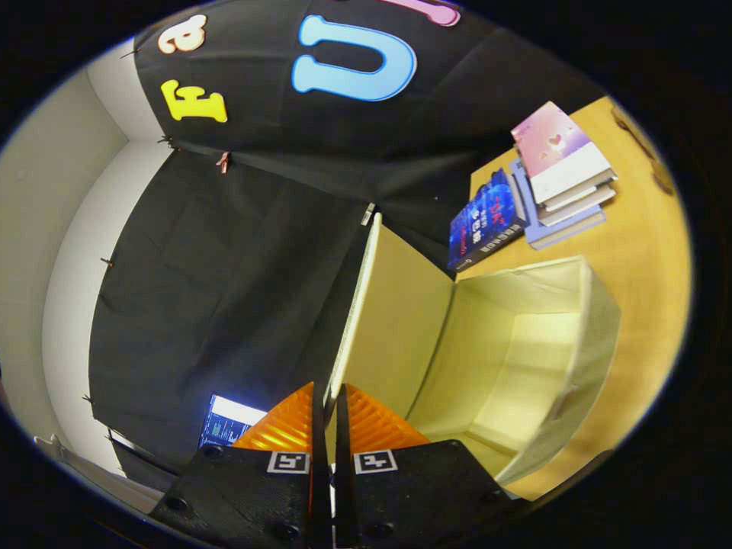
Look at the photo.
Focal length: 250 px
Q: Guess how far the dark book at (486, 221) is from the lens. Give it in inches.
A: Roughly 18.9 in.
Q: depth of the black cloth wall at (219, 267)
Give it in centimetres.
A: Depth: 90.7 cm.
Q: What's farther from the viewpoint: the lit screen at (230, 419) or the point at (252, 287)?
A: The point at (252, 287), by depth.
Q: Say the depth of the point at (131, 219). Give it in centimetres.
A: It's 85.9 cm away.
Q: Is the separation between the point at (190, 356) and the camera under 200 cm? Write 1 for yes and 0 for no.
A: 1
